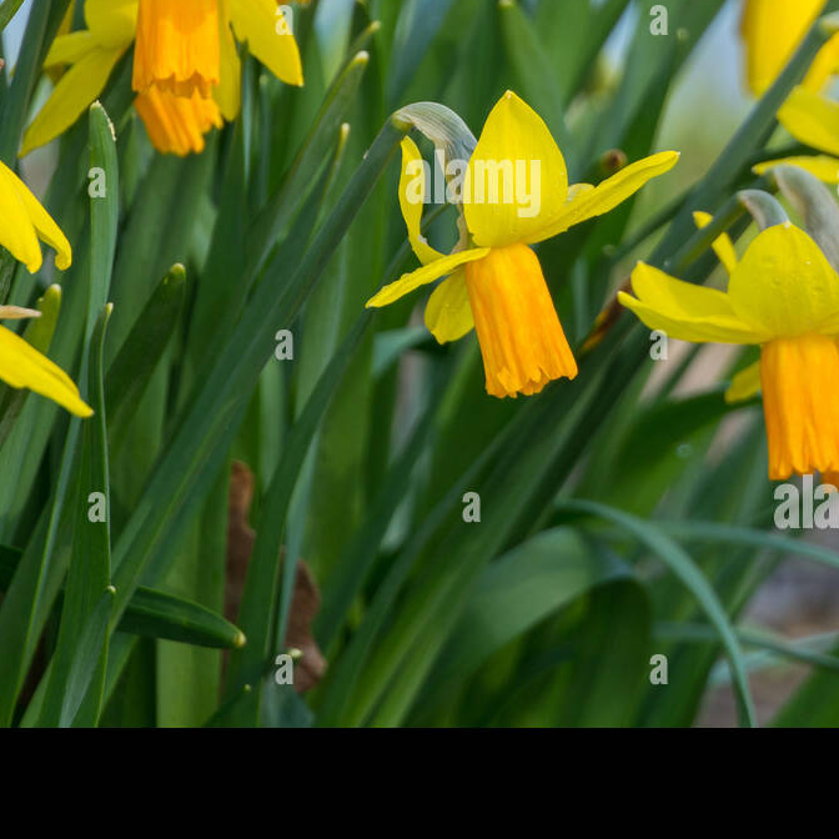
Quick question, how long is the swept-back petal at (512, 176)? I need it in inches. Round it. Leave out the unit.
1
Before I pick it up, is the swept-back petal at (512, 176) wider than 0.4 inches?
Yes
